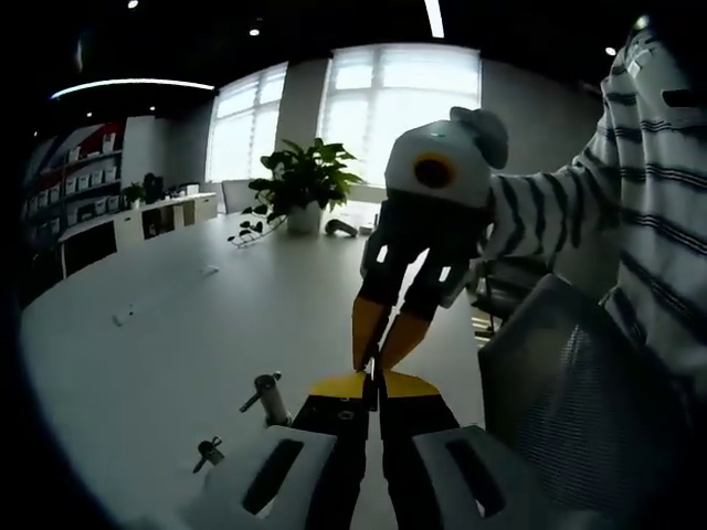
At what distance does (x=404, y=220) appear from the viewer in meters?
0.18

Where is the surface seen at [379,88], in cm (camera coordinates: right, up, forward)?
(11.1, 203.6, 205.2)

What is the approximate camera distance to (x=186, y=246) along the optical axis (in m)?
0.60

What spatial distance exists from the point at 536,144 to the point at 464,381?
2.61m

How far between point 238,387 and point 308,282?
0.29 meters

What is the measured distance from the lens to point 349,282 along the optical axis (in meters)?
0.51

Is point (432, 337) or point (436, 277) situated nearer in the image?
point (436, 277)

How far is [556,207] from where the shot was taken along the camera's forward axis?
21.3cm

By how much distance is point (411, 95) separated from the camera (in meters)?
1.99

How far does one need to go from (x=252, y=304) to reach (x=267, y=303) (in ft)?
0.10

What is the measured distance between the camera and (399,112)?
2104 millimetres

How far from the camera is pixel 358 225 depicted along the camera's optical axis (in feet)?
3.38

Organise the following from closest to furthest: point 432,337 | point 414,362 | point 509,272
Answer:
point 414,362, point 432,337, point 509,272

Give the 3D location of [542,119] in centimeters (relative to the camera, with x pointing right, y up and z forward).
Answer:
(185.0, 160.1, 157.7)

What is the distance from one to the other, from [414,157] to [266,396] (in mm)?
210

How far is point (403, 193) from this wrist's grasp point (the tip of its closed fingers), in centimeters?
12.7

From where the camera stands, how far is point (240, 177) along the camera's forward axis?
9.842 ft

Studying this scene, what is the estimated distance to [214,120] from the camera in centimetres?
280.5

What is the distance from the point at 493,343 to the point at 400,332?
24.2cm

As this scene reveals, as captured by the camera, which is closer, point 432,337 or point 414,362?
point 414,362

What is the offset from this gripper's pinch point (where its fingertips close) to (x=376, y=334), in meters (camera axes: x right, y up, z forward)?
(0.001, 0.017, 0.031)

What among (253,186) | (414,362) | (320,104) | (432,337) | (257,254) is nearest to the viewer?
(414,362)

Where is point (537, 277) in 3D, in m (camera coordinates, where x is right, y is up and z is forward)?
(1.105, -0.053, 1.253)

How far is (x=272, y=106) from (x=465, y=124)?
139.18 inches

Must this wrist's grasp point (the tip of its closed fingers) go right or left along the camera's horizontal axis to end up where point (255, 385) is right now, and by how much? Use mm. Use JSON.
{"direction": "left", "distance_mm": 97}

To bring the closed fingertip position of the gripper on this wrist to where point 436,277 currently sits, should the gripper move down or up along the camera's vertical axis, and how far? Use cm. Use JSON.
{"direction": "up", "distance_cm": 5.3}

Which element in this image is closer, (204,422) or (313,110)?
(204,422)
